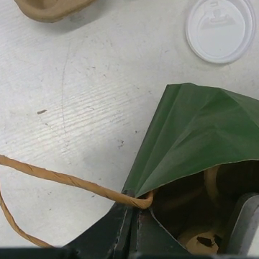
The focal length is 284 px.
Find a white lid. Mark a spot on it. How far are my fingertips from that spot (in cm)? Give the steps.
Where the fingertips would meet: pixel (134, 198), depth ≈ 14.9 cm
White lid: pixel (219, 27), depth ≈ 37.6 cm
Forward = object depth - fingertip depth = 37.6 - 14.9 = 22.7 cm
Right of the fingertips ≈ 10.6 cm
Down from the fingertips ≈ -20.3 cm
Straight-line distance = sqrt(forward^2 + right^2 + down^2) = sqrt(22.7^2 + 10.6^2 + (-20.3)^2) = 32.2 cm
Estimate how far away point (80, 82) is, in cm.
37.3
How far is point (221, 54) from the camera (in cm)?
38.2
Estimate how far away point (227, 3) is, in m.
0.371
